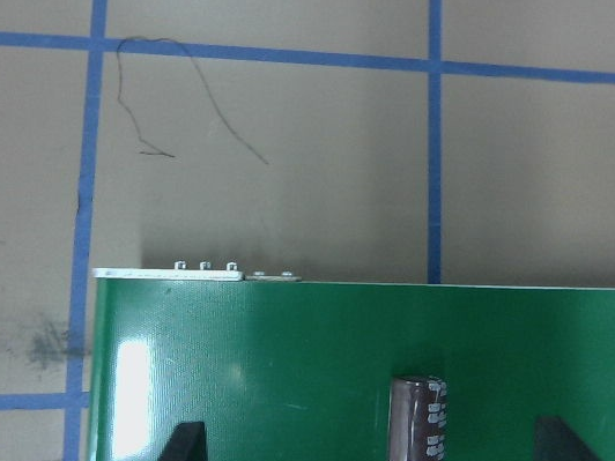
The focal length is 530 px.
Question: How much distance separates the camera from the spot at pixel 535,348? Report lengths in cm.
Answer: around 31.1 centimeters

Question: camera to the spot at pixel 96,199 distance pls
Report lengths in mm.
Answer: around 368 millimeters

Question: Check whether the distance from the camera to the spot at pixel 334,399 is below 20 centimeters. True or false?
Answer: false

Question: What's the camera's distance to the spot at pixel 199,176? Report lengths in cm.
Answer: around 37.5 centimeters

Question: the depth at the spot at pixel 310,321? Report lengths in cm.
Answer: around 30.3 centimeters

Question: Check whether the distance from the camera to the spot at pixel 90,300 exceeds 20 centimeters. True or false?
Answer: true

